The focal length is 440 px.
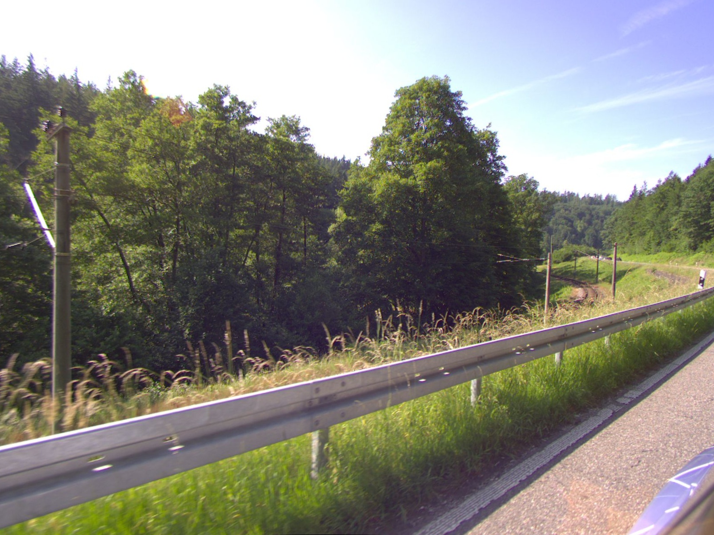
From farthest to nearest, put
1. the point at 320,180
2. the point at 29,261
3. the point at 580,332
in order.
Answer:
the point at 320,180, the point at 29,261, the point at 580,332

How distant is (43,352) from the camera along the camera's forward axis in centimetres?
1996

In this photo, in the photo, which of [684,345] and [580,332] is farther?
[684,345]

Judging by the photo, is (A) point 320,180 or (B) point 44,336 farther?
(A) point 320,180

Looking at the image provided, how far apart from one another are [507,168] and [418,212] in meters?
27.3

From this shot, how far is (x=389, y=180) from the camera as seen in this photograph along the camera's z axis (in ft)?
125

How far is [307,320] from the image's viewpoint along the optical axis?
3221 cm

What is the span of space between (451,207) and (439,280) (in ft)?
26.2

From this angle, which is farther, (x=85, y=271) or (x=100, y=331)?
(x=85, y=271)

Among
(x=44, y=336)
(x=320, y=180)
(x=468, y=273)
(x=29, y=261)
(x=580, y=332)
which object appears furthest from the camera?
(x=320, y=180)

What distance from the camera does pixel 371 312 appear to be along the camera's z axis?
39.4m

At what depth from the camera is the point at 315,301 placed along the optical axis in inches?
1323

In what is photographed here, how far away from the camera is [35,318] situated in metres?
22.5

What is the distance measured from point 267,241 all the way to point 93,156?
21.6 meters

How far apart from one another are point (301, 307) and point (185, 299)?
8875 mm

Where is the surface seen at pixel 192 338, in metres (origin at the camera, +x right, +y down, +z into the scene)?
(-9.70, 4.01, 25.55)

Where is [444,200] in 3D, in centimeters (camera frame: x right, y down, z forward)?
(753, -558, 3895)

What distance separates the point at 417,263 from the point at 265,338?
20851 millimetres

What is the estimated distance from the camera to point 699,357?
25.1 feet

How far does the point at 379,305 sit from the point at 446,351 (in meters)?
13.4

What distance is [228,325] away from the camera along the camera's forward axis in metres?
26.6

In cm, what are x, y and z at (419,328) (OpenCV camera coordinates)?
(607, 569, 4365)

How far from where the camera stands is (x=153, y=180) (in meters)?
29.1
